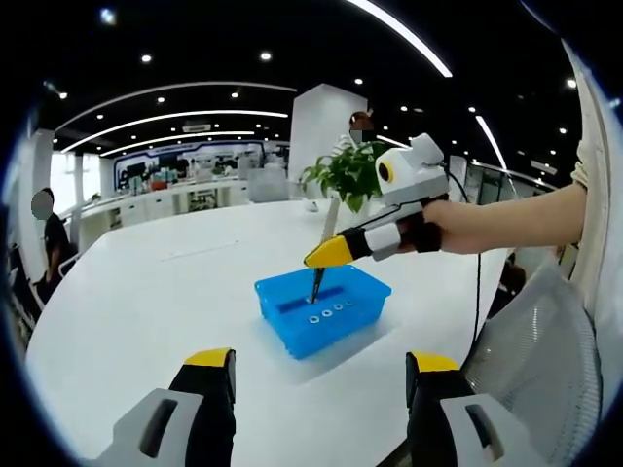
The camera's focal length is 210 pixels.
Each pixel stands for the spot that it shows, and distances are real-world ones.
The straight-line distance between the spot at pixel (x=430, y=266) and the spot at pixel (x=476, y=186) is 558.0 cm.
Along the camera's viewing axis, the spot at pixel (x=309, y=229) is 71.3 cm out.
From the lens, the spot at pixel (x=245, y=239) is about 58.7 cm away.
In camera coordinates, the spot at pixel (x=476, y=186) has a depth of 415.3 cm.
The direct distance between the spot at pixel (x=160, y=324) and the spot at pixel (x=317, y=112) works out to 330.7 cm.
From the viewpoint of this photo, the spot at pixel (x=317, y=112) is 262.2 cm away.
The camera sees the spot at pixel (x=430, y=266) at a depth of 49.6 cm.
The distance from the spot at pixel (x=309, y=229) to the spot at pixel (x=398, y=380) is 58.3 cm.
